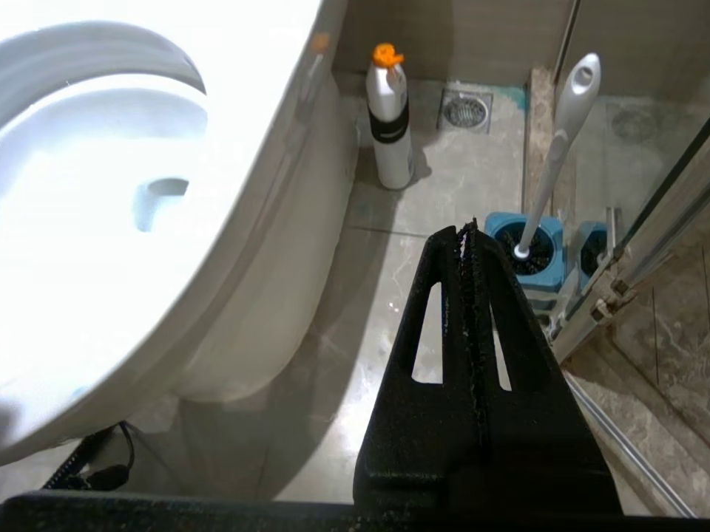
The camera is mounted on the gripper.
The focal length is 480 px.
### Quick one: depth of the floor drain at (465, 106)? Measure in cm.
Maybe 90.9 cm.

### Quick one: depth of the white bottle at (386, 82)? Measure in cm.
Maybe 62.8 cm.

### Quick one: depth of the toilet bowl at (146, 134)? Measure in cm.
Maybe 54.9 cm.

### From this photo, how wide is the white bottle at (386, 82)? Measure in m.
I'd say 0.055 m.

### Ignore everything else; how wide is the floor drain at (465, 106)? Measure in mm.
Maybe 92 mm.

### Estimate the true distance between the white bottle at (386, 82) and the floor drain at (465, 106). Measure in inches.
approx 12.5 in

